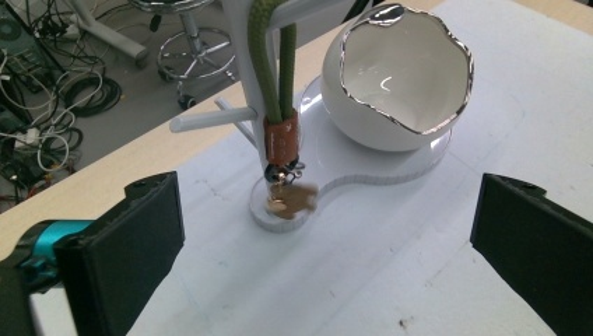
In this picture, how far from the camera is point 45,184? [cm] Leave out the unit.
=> 102.5
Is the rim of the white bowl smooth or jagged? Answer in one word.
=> Jagged
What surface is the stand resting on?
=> A white-topped table
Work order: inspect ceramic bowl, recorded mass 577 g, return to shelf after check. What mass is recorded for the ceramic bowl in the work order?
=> The recorded mass of the ceramic bowl is 577 g.
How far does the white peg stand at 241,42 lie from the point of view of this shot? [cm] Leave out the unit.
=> 13.1
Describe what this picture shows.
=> A gripper's black jaws are open in front of a white stand with pegs, which has a green cord hanging from it and a white bowl with a silvery rim on its base.
